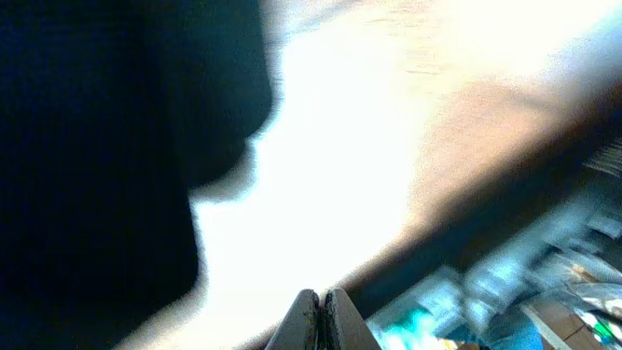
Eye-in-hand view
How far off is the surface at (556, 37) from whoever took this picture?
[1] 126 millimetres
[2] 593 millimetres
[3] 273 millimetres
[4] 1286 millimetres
1
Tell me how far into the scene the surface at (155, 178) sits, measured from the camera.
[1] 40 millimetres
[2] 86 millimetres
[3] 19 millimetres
2
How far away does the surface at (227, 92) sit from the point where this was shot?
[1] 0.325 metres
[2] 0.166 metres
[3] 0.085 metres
3
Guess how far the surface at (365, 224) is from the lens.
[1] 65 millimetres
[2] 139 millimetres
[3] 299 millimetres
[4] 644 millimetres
2
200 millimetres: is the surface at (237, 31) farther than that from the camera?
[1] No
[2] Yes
1
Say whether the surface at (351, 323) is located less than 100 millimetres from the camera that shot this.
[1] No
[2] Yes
2
